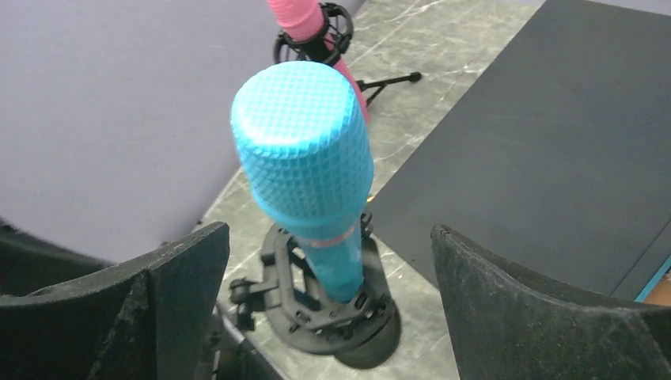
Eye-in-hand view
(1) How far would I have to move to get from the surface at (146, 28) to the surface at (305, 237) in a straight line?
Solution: Roughly 51.5 centimeters.
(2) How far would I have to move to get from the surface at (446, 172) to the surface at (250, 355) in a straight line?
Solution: Roughly 38.3 centimeters.
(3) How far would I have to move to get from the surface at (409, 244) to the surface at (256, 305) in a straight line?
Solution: Roughly 24.0 centimeters.
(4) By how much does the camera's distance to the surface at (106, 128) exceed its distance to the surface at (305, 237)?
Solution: Roughly 37.7 centimeters.
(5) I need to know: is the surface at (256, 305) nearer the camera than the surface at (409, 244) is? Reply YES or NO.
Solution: YES.
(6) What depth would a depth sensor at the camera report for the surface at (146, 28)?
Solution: Roughly 49.3 centimeters.
